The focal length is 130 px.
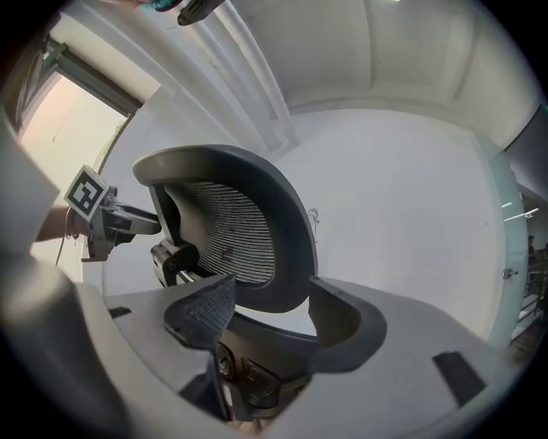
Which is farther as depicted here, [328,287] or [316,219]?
[316,219]

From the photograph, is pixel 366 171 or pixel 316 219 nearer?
pixel 316 219

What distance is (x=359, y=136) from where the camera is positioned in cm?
89.9

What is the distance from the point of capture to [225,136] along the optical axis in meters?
1.020

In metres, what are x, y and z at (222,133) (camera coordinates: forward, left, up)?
(0.978, 0.461, 0.730)

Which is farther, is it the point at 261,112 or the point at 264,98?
the point at 261,112

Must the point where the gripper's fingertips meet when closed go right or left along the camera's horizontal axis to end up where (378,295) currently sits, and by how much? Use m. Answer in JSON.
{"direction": "right", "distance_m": 0.063}

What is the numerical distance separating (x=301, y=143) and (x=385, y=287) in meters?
1.319

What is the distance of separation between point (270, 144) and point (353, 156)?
78.4 centimetres

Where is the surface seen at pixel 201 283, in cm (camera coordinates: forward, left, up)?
(7.0, 4.6, -4.2)

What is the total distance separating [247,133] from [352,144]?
0.947m

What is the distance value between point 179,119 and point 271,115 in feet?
3.761

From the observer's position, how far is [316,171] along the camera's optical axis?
38.75 inches

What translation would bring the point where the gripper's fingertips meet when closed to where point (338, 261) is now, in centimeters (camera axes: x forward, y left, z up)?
(64.8, -41.7, -23.9)

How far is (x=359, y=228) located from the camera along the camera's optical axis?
2.474ft

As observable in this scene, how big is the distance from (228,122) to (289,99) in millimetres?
1266

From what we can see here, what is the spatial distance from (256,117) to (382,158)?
1057 millimetres

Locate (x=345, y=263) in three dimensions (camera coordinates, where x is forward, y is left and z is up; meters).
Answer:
(0.734, -0.449, -0.300)

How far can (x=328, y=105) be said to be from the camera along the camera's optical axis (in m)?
1.188

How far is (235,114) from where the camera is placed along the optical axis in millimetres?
896

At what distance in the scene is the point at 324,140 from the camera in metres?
1.030

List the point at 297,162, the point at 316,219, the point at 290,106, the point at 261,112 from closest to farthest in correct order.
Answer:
the point at 316,219 → the point at 261,112 → the point at 297,162 → the point at 290,106

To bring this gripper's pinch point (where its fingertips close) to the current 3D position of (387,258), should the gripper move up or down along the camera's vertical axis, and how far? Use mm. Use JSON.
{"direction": "down", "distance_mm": 208}

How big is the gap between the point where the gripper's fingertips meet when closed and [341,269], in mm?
812

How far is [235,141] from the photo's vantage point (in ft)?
3.726

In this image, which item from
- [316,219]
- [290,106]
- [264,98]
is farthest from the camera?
[290,106]

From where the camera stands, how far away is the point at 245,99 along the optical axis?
748mm
